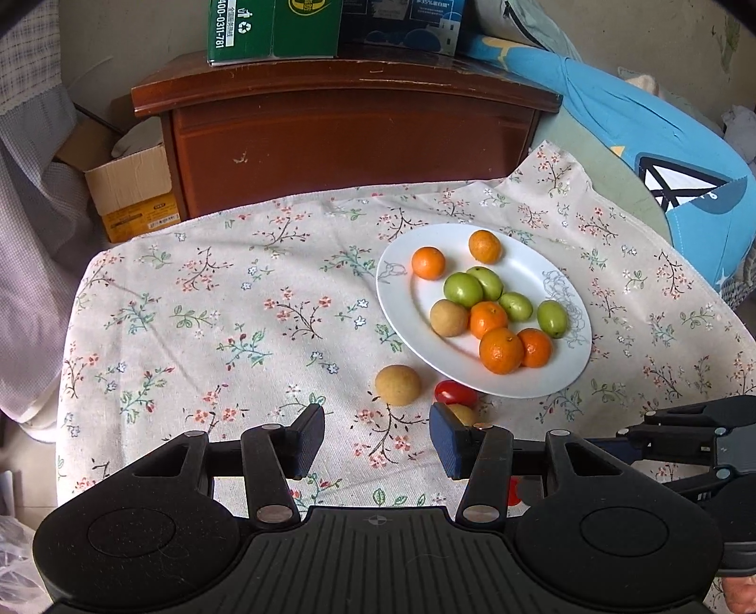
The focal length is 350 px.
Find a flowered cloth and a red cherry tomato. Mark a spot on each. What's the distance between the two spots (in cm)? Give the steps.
Flowered cloth: at (229, 320), depth ~ 26.0 cm
Red cherry tomato: at (450, 391), depth ~ 22.9 cm
Difference in the image plane ~ 17.1 cm
Depth difference = 26.0 - 22.9 = 3.1 cm
Straight-line distance = sqrt(difference in the image plane**2 + depth difference**2) = sqrt(17.1**2 + 3.1**2) = 17.4 cm
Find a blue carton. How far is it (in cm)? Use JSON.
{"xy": [413, 24], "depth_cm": 39.9}
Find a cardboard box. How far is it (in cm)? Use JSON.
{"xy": [130, 190], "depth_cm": 35.7}
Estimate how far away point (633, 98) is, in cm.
25.5
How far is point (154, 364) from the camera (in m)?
0.226
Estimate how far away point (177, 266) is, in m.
0.292
